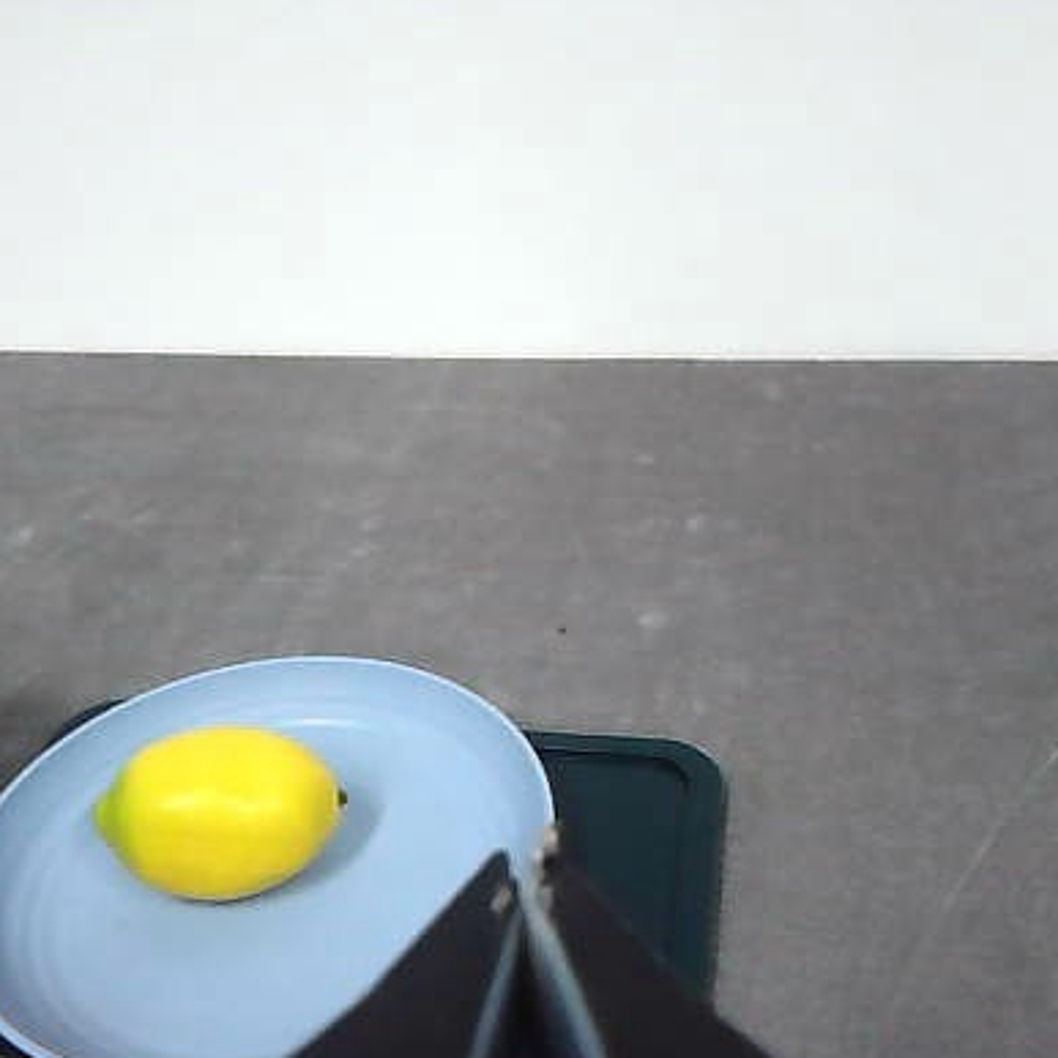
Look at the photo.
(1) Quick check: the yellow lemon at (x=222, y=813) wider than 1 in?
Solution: Yes.
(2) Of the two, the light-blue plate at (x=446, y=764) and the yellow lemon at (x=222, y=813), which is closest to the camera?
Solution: The yellow lemon.
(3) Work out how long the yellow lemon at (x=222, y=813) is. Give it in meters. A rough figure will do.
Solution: Around 0.08 m.
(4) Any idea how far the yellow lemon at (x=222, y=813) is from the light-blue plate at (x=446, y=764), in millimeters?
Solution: Around 98 mm.
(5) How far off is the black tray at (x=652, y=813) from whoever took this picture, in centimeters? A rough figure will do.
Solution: Around 45 cm.
